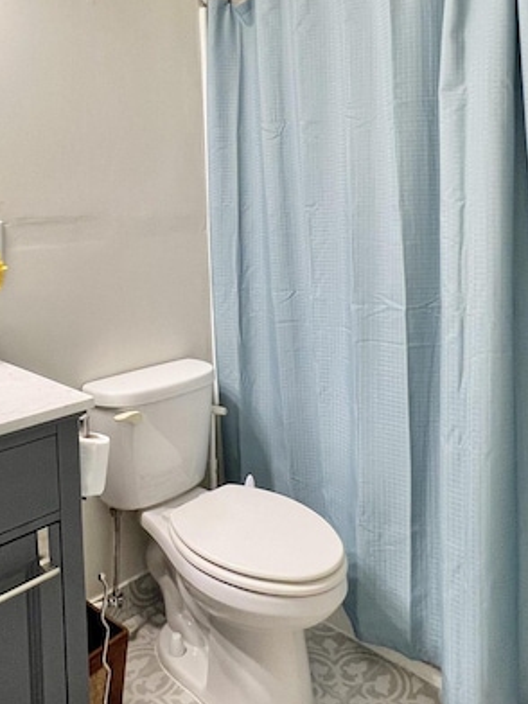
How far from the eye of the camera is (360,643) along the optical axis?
2.03m

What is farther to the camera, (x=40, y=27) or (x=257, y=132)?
(x=257, y=132)

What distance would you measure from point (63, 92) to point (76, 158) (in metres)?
0.19

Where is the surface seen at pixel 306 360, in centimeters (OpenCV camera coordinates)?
(11, 0, 193)

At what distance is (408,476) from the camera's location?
173 centimetres

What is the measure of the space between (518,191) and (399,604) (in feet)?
3.58

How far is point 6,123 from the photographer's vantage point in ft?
4.59

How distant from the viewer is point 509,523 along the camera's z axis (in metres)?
1.58

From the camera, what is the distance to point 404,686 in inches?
74.3

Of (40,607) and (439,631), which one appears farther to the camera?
(439,631)

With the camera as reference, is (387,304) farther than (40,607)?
Yes

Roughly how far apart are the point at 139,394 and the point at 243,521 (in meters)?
0.41

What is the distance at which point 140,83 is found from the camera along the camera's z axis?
1.69 metres

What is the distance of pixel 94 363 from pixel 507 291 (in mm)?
1077

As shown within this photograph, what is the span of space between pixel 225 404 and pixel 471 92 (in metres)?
1.25

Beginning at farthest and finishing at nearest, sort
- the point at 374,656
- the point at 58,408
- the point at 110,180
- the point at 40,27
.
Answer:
the point at 374,656 → the point at 110,180 → the point at 40,27 → the point at 58,408

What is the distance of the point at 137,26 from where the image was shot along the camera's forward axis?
1.64m

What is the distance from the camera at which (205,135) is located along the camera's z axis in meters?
1.93

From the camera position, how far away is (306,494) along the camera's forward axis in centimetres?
202

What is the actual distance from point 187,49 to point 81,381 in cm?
110

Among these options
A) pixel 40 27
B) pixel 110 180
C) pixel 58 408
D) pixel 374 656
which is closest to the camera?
pixel 58 408

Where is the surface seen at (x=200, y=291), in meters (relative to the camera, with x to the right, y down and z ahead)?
(-0.22, -0.22, 2.03)

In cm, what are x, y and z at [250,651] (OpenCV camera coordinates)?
(-6, 67, 166)
